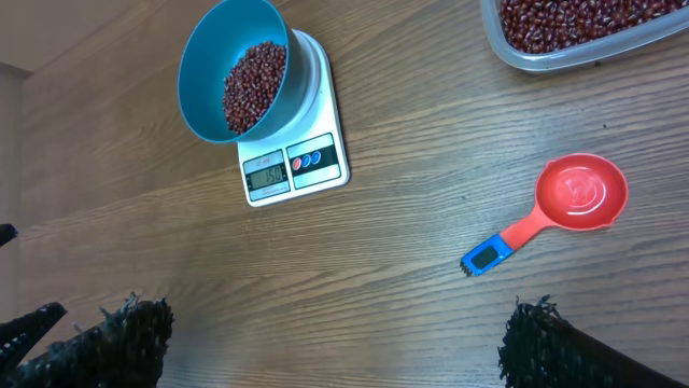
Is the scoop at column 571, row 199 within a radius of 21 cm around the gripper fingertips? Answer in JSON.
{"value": false}
